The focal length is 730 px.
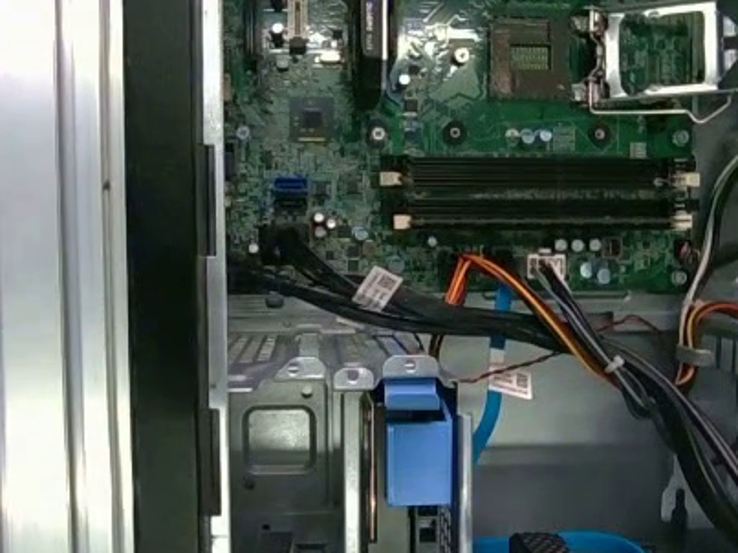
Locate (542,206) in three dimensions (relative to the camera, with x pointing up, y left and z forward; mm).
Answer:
(35, -87, 364)

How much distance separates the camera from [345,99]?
0.363m

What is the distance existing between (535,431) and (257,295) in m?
0.167

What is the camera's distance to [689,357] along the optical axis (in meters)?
0.357

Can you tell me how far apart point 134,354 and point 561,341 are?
19.1 cm

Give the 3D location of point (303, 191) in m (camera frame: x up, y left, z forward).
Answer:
(0.041, 0.032, 0.355)

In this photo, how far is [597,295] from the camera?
0.384 meters

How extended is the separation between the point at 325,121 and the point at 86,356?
172 millimetres

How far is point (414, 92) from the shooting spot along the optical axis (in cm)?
36.6

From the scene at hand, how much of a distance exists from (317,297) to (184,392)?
109mm

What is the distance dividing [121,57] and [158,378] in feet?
0.295

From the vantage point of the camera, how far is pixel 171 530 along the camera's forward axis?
20.6 cm

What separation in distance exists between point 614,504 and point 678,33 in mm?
253

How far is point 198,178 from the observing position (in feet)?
0.683

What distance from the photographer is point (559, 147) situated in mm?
373

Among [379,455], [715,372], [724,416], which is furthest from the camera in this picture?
[715,372]

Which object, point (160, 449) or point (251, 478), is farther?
point (251, 478)

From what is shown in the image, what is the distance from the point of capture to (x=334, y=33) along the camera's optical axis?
358 mm

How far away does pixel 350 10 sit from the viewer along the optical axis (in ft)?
1.172

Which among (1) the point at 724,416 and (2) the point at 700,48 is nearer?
(1) the point at 724,416

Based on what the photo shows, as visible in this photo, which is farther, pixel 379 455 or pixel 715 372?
pixel 715 372

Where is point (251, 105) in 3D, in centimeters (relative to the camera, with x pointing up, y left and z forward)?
(8.4, 5.8, 35.8)

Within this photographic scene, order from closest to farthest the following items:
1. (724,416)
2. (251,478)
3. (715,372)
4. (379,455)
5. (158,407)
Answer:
(158,407) → (379,455) → (724,416) → (715,372) → (251,478)
